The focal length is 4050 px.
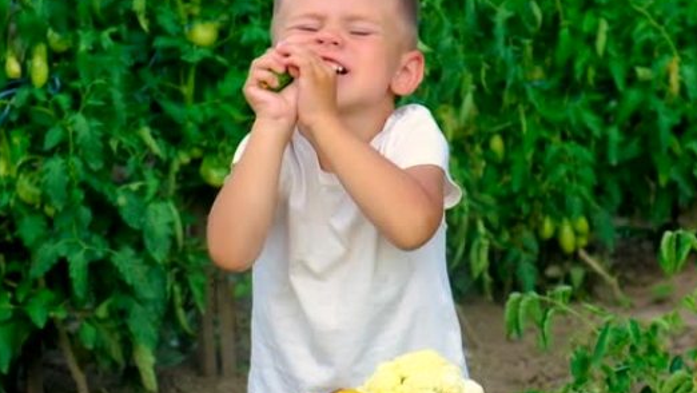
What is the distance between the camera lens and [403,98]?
1025 centimetres

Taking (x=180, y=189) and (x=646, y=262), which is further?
(x=646, y=262)

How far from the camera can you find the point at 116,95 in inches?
359

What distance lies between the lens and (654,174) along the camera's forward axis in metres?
12.3

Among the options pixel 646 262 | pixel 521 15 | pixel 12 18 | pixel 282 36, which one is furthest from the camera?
pixel 646 262

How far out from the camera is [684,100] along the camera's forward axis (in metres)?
11.8

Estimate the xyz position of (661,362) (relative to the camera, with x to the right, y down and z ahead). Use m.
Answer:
(0.63, 0.33, 8.10)

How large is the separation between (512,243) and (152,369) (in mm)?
2119

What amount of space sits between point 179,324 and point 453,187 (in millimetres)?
3204

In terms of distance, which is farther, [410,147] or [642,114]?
[642,114]

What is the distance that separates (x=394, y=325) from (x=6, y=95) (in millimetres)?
2633

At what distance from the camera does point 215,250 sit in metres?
6.70

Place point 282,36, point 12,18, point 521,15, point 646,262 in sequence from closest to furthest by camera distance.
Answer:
point 282,36 < point 12,18 < point 521,15 < point 646,262

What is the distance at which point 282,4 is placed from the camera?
674 cm

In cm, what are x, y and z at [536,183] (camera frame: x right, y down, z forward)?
(54, -4, 1162)

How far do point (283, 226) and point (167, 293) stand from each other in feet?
8.94

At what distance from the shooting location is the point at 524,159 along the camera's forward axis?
1142 cm

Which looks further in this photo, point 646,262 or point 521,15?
point 646,262

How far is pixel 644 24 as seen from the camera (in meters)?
11.4

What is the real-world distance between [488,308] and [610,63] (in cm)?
108

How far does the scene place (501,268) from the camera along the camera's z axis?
11.9 m

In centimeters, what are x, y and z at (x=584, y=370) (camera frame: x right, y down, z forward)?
(48, 36, 826)

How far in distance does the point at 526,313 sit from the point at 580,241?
3.81 meters
